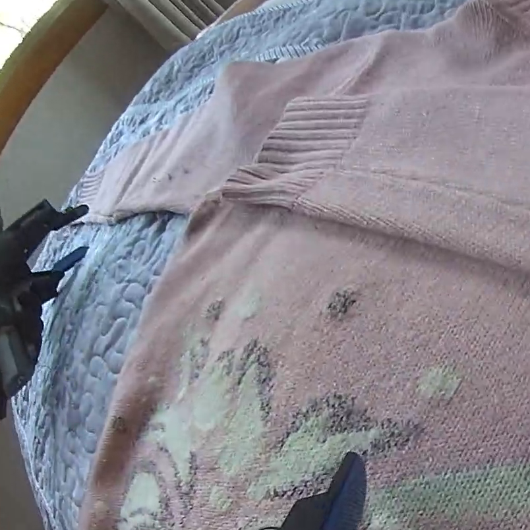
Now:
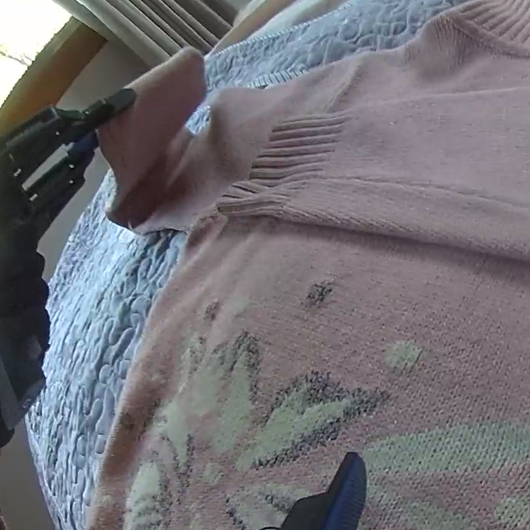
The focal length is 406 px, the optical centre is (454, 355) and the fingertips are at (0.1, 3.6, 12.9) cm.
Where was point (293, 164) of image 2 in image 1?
[308, 150]
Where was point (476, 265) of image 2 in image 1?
[523, 288]
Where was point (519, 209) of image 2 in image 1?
out of view
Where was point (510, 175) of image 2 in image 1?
out of view
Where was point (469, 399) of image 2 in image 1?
[513, 438]
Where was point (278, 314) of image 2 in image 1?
[293, 323]
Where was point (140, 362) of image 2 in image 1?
[134, 361]
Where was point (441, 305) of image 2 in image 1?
[483, 330]
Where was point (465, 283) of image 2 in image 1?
[510, 306]
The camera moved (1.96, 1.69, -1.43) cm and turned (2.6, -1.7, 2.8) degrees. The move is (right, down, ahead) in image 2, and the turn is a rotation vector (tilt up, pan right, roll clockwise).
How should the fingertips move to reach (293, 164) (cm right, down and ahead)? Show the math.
Match in image 1: (308, 150)
Lens distortion: too large to triangulate
Depth by eye ≈ 23.5 cm
Right of the camera ≈ -10.8 cm
Down from the camera ≈ -12.8 cm
From the fingertips = (right, down, depth) - fingertips = (-10.8, -12.8, 23.5) - (0.1, 3.6, 12.9) = (-10.9, -16.4, 10.6) cm
Between the fingers? no
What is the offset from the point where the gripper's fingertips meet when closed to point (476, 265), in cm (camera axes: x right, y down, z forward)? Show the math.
Match in image 1: (523, 288)
Lens distortion: small
Corrected for the turn = (523, 288) rotated by (-2.6, 1.7, -2.8) degrees = (532, 303)
Shift in x = 532 - 476 = 56 px
Pixels from centre = 532 - 454 = 78 px
Depth = (focal length * move right - pixels from centre * move ahead) / shift = (406 * 1.96 - 78 * (-1.43)) / 56 = (795.76 - (-111.54)) / 56 = 907.3 / 56 = 16.2 cm
Right of the camera = (x - centre x) * depth / focal length = (476 - 454) * 16.2 / 406 = 0.9 cm
Down from the camera = (y - centre y) * depth / focal length = (265 - 355) * 16.2 / 406 = -3.6 cm
From the fingertips = (right, down, depth) - fingertips = (0.9, -3.6, 16.2) - (0.1, 3.6, 12.9) = (0.8, -7.2, 3.3) cm
Between the fingers? no
